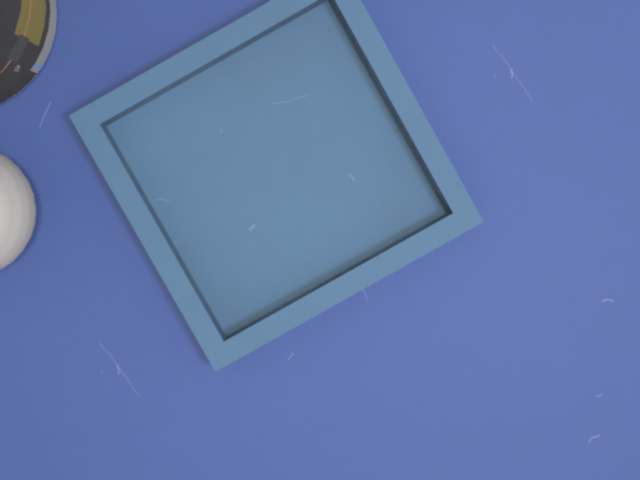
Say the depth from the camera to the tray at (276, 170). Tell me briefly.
I'd say 32.9 cm.
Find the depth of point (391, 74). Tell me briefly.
Looks like 31.7 cm.
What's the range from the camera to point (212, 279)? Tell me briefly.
Close to 33.1 cm.
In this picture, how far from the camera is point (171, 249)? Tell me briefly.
Depth: 32.1 cm.
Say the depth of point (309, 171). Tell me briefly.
It's 32.9 cm away.
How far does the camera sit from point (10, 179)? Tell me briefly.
Point (10, 179) sits about 30.2 cm away.
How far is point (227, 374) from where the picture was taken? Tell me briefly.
The depth is 33.5 cm.
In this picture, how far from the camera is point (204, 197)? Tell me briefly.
32.9 cm from the camera.
